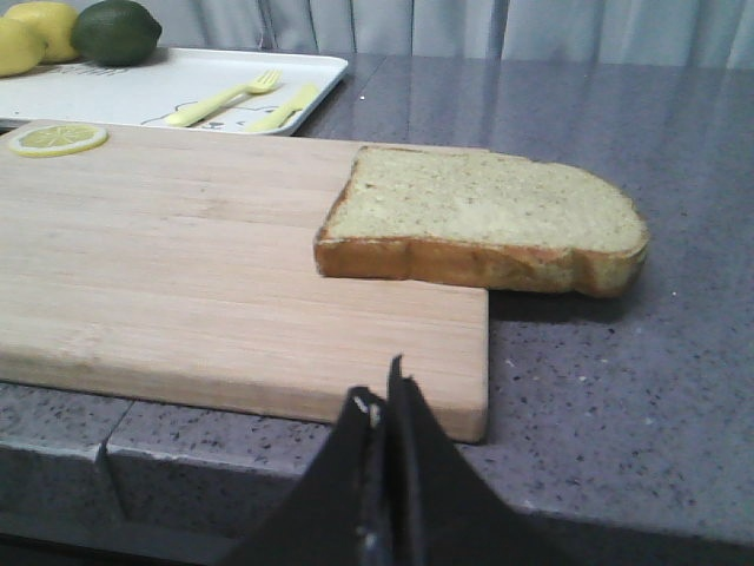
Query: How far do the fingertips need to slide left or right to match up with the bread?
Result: 4.5 cm to the right
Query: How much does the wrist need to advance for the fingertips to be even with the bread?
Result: Approximately 15.4 cm
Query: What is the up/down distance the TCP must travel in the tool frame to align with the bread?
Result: 0.1 cm up
